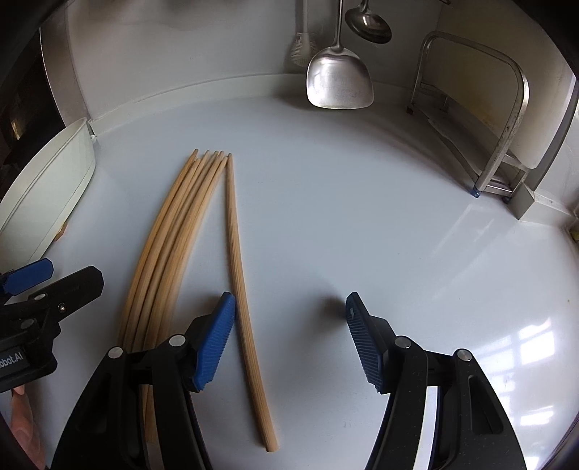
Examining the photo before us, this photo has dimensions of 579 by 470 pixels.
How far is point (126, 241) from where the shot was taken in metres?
0.15

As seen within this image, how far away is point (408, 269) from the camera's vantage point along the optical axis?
13.9 cm

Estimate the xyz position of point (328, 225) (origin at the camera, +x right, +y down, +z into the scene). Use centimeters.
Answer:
(2.7, -1.6, 16.0)

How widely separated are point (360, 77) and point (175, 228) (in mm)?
295

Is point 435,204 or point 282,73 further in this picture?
point 282,73

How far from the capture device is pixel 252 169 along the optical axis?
19.6cm

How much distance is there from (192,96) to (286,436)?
0.47 m

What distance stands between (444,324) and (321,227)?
0.11 meters

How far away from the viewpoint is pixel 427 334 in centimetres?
11.3

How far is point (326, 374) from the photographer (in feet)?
0.34

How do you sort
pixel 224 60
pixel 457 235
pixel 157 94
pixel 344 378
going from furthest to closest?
1. pixel 157 94
2. pixel 224 60
3. pixel 457 235
4. pixel 344 378

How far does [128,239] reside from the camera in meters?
0.15

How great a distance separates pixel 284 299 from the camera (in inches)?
5.10

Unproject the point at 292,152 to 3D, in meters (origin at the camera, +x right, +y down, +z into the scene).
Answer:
(0.002, -0.096, 0.212)

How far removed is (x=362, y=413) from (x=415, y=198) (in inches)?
6.93

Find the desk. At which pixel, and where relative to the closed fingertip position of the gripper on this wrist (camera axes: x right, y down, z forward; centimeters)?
(362,216), offset (5.4, -5.9, 3.5)

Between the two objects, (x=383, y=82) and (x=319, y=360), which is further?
(x=383, y=82)

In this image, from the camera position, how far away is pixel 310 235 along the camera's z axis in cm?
15.5
